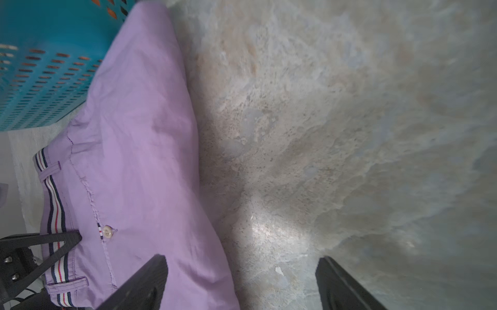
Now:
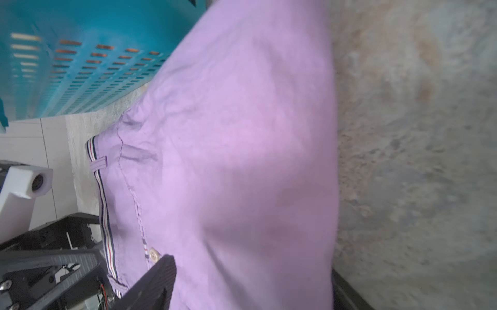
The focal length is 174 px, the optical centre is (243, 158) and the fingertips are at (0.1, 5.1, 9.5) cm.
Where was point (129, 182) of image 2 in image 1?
[81, 173]
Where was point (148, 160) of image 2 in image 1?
[94, 146]
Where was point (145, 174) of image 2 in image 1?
[93, 157]
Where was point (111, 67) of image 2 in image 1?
[67, 73]
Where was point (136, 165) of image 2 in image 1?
[84, 153]
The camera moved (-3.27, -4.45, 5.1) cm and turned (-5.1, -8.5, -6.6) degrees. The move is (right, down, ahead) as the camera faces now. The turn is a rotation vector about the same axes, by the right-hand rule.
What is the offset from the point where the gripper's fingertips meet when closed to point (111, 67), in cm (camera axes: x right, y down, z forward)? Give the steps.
Same point in image 1: (67, 73)
Lens distortion: small, but non-square pixels can throw off triangulation
Depth ≈ 10.0 cm
Right of the camera ≈ -7.6 cm
Down from the camera ≈ -4.9 cm
Offset = (right, down, depth) - fingertips = (-7.6, -4.9, 10.0) - (0.1, 5.1, 9.5) = (-7.7, -10.0, 0.5) cm
Between the fingers? no
